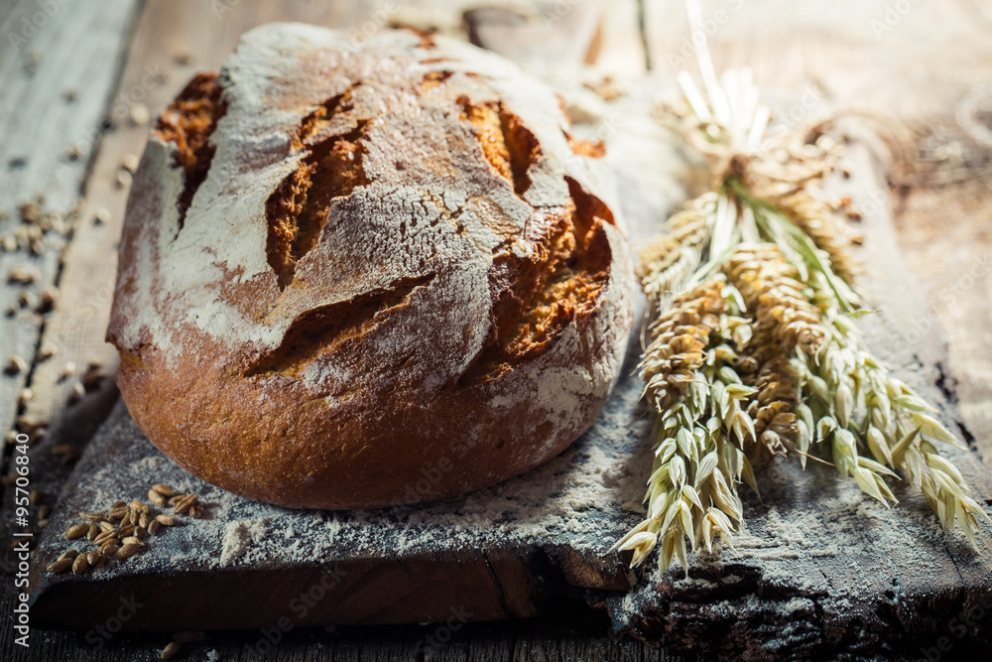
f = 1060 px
Question: distance from camera to the round bread loaf near (365, 274)? Give it in m.
Answer: 0.421 m

Question: please estimate depth for the surface at (716, 396)
Give it in m.
Answer: 0.444 m

Question: What's the length of the vector from the surface at (297, 491) to the round bread loaf near (365, 274)? Give it in m.
Answer: 0.094 m

Question: how far away is the surface at (297, 491) from the camera in this shot
Give it in m.
Answer: 0.434 m

Question: Can you estimate how far the surface at (716, 396) is from the surface at (175, 349)? Give it in m.
Answer: 0.226 m

